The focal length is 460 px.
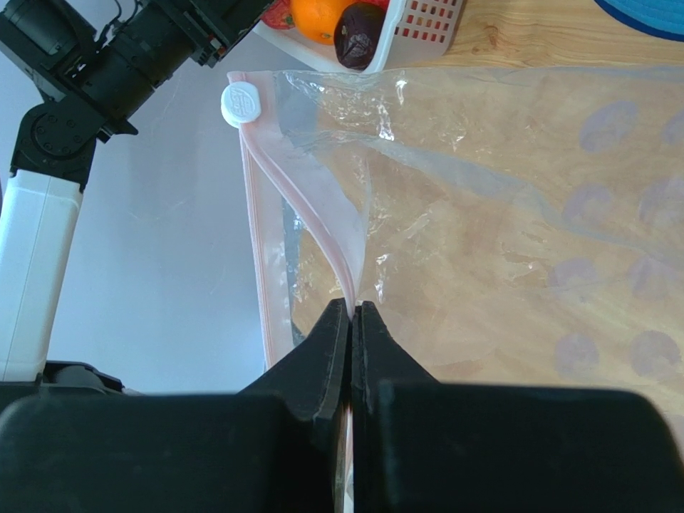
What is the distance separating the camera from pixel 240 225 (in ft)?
2.375

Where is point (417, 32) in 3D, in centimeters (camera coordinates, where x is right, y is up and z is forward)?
(6.4, 18.9, 38.4)

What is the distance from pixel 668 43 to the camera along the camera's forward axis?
11.11 inches

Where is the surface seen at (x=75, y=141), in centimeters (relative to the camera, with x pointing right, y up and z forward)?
(-22.8, 9.9, 39.5)

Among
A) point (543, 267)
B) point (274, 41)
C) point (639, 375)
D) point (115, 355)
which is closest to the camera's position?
point (639, 375)

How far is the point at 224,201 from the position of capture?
696mm

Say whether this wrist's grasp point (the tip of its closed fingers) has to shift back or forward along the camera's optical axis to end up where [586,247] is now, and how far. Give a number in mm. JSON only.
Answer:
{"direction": "forward", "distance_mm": 192}

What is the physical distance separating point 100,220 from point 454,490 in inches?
26.88

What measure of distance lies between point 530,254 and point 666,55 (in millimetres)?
166

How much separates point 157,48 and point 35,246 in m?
0.201

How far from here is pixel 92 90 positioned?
401 millimetres

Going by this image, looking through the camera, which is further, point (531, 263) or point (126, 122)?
point (126, 122)

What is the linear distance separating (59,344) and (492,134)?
25.47 inches

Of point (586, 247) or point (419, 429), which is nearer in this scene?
point (419, 429)

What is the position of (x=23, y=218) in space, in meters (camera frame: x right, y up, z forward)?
(-0.263, 0.032, 0.380)

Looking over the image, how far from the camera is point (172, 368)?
776 millimetres

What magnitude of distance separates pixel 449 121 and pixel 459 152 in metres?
0.028

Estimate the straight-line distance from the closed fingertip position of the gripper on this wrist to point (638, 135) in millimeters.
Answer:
268

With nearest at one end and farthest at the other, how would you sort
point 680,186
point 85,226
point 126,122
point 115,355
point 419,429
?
point 419,429
point 680,186
point 126,122
point 85,226
point 115,355

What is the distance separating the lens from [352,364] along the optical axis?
0.310ft

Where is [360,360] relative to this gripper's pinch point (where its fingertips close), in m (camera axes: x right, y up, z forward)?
(0.002, -0.004, -0.056)

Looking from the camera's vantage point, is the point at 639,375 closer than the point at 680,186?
No

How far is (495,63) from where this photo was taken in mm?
393

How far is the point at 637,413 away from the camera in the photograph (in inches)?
1.27

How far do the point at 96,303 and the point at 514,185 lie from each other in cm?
58.6

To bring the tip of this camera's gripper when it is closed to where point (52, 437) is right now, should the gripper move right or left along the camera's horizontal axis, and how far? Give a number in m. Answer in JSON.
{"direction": "left", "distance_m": 0.022}

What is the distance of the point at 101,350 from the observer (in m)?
0.698
